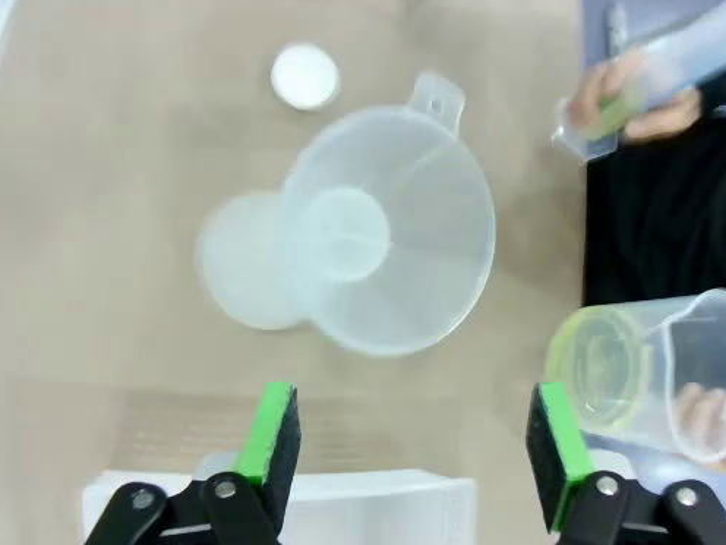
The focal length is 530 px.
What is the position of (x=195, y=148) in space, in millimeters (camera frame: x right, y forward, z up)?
(-131, 393, 96)

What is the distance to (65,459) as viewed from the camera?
0.334 meters

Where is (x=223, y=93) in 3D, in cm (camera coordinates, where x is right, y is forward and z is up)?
(-11.4, 40.4, 14.5)

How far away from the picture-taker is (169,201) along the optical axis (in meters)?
0.383

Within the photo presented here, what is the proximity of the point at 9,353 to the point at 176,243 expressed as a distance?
0.505ft

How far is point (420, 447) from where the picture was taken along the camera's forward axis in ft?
1.480

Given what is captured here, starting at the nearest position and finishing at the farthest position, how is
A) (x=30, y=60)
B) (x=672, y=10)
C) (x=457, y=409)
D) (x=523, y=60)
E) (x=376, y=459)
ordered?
(x=30, y=60) < (x=376, y=459) < (x=457, y=409) < (x=523, y=60) < (x=672, y=10)

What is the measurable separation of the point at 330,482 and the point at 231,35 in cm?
37.0

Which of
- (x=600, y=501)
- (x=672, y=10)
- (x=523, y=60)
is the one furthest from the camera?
(x=672, y=10)

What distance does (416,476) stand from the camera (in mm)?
401

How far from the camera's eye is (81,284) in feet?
1.153

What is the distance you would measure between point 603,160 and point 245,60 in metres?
0.444

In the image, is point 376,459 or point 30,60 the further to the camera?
point 376,459

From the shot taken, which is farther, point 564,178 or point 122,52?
point 564,178

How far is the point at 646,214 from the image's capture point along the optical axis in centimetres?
55.3

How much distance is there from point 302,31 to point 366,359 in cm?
29.1

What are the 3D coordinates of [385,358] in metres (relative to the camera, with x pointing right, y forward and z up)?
(0.019, 0.445, -0.072)

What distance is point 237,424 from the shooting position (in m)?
0.391

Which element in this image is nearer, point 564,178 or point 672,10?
point 564,178

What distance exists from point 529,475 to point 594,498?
0.454 meters

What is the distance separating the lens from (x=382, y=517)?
1.415 feet

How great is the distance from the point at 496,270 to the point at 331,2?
0.983ft

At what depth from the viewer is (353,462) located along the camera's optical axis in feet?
1.395
